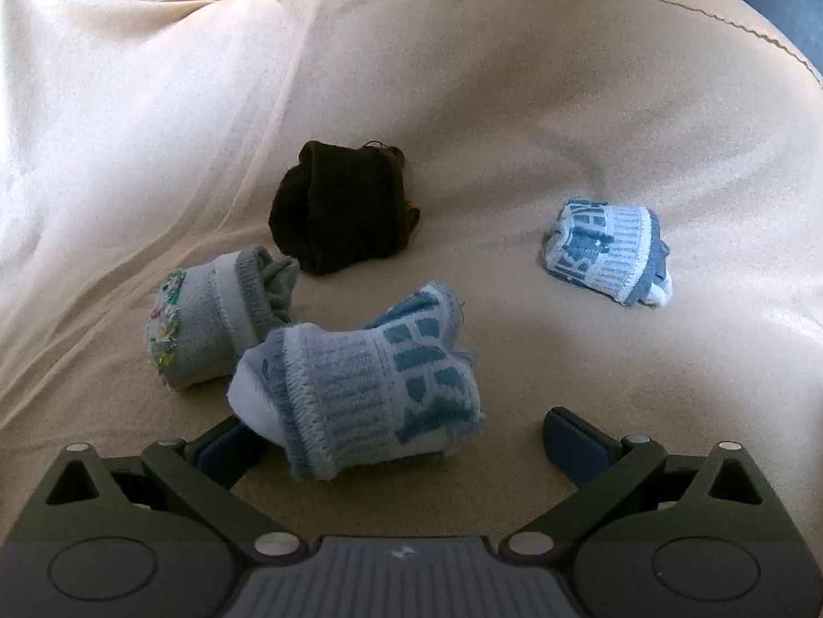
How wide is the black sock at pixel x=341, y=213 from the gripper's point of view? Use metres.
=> 0.086 m wide.
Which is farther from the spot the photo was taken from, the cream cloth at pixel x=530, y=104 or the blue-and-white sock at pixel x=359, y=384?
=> The cream cloth, I'd say.
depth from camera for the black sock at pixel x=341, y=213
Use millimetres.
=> Approximately 237 mm.
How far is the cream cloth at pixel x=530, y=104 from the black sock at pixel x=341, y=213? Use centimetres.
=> I get 13.9 cm.
